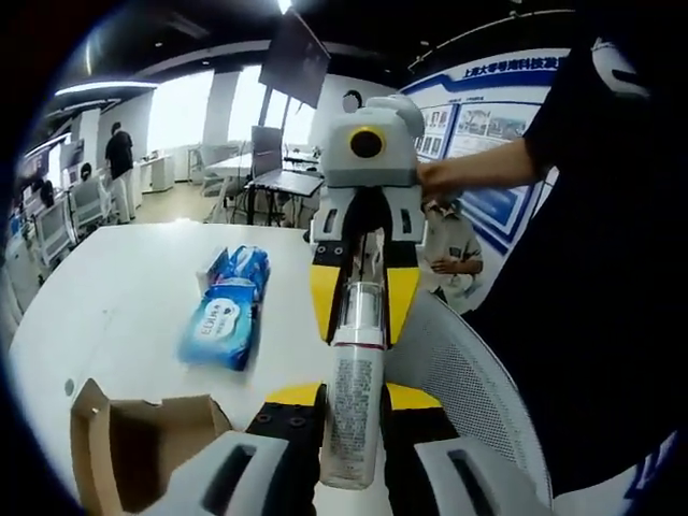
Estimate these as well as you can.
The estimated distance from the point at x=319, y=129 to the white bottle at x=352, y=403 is 430.8 cm.
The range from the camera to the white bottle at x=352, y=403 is 9.5 cm.
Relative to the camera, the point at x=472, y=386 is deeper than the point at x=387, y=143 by 9.7 cm.
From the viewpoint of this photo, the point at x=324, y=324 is 12.7 cm away.
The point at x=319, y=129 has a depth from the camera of 338.2 cm.
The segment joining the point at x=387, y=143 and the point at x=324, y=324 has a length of 13.0 cm.
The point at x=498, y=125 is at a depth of 130.1 cm.
